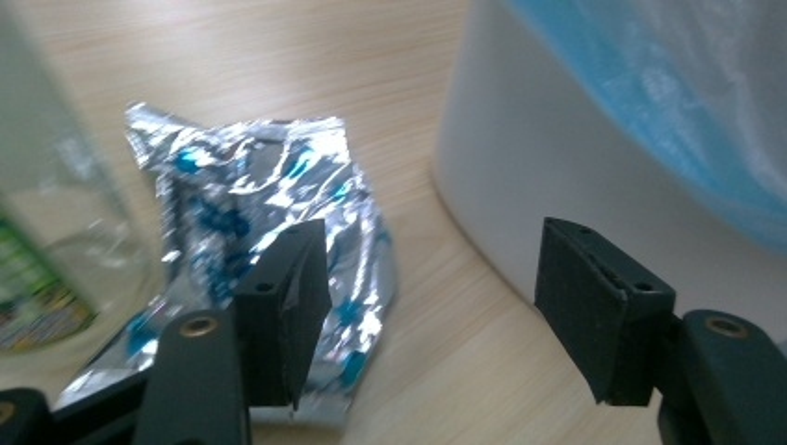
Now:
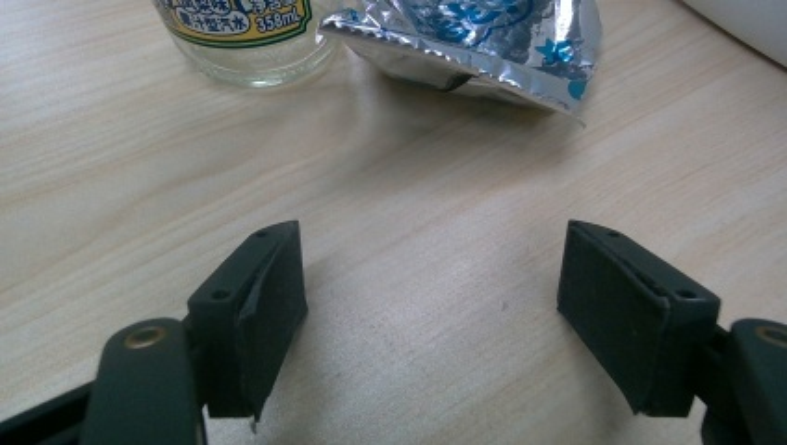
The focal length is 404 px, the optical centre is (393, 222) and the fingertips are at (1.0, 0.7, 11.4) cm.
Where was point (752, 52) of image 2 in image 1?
[515, 294]
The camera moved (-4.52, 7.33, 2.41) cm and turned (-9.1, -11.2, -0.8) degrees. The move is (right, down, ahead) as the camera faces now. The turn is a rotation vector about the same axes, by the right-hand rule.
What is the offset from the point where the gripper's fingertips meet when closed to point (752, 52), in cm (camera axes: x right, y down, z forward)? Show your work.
Same point in image 1: (515, 294)
Lens distortion: small
Corrected for the turn = (515, 294) rotated by (9.1, 11.2, 0.8) degrees = (604, 234)
Parallax in y = 234 - 52 = 182 px
Pixels from centre = 234 - 222 = 12 px
Depth = (focal length * move down - pixels from centre * move ahead) / parallax = (404 * 7.33 - 12 * 2.41) / 182 = (2961.32 - 28.92) / 182 = 2932.4 / 182 = 16.1 cm
Right of the camera = (x - centre x) * depth / focal length = (752 - 393) * 16.1 / 404 = 14.3 cm
Down from the camera = (y - centre y) * depth / focal length = (52 - 222) * 16.1 / 404 = -6.8 cm
Offset = (right, down, depth) - fingertips = (14.3, -6.8, 16.1) - (1.0, 0.7, 11.4) = (13.3, -7.5, 4.7) cm
Between the fingers? no
